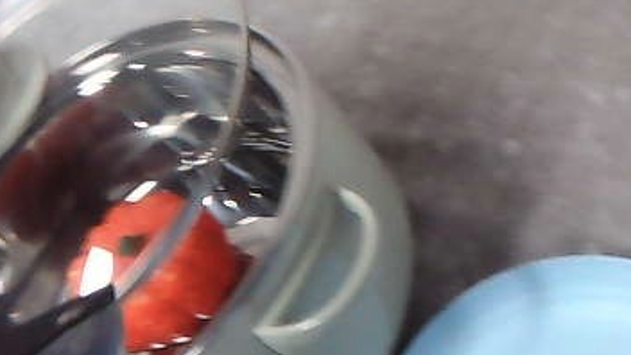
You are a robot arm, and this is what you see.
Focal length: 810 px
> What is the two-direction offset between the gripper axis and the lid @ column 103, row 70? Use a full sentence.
The in-plane displacement from the gripper axis to the lid @ column 103, row 70 amounts to 17.1 cm to the left and 5.1 cm down.
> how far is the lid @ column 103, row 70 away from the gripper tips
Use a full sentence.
From the fingertips, the distance to the lid @ column 103, row 70 comes to 37.4 cm.
